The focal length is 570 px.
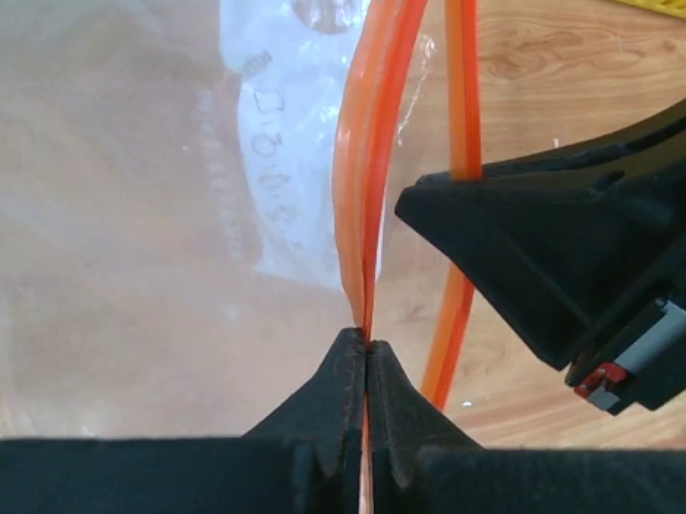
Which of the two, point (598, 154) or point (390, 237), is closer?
point (598, 154)

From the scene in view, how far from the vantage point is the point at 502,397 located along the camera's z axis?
382mm

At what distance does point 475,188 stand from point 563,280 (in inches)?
1.56

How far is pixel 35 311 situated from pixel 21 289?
0.046 feet

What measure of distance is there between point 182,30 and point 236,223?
117mm

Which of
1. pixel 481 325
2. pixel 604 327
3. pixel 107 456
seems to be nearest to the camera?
pixel 107 456

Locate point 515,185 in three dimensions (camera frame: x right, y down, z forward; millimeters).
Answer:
(52, -22, 173)

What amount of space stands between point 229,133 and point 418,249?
5.42 inches

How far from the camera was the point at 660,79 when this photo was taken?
431mm

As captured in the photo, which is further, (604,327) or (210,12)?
(210,12)

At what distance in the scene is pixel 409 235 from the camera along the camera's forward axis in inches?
14.64

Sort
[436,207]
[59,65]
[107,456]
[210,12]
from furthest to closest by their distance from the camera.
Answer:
[210,12] → [59,65] → [436,207] → [107,456]

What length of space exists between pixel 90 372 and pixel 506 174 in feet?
0.830

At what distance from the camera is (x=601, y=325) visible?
16.3cm

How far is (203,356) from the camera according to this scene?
1.100 ft

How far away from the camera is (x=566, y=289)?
17.2 centimetres

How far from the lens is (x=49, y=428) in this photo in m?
0.313

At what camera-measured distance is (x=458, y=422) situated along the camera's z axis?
14.69 inches

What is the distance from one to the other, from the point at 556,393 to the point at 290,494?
0.398 m

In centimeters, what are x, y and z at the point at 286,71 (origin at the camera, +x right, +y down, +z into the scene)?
(-3.4, -11.4, 35.8)

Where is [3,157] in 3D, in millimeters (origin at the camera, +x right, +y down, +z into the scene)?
(-183, -53, 316)

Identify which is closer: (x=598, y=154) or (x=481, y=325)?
(x=598, y=154)

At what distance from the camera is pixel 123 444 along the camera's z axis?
3.5cm
